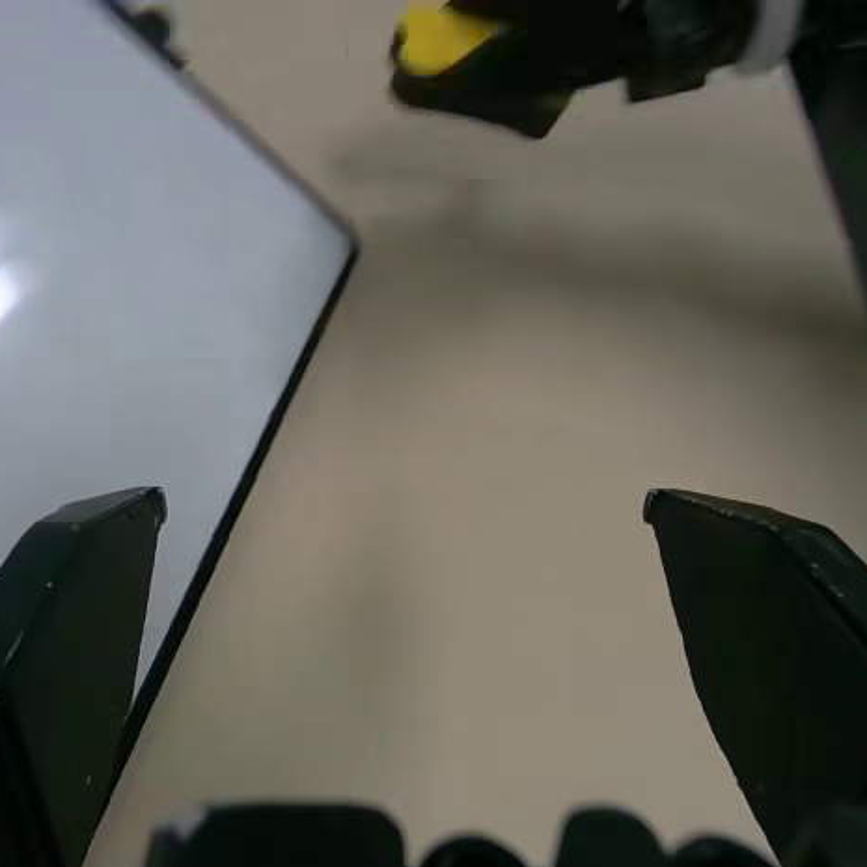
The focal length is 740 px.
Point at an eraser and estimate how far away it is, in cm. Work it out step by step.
Pixel: (442, 36)
Edges: (398, 39), (491, 39)
Size in the image = 491 − 398 = 93 px
Real size ≈ 3.2 cm
Depth = focal length × real size ÷ size in the image = 740 × 3.2 ÷ 93 = 25.5 cm
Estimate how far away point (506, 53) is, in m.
0.233
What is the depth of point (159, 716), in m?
0.178
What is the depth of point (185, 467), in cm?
20.8
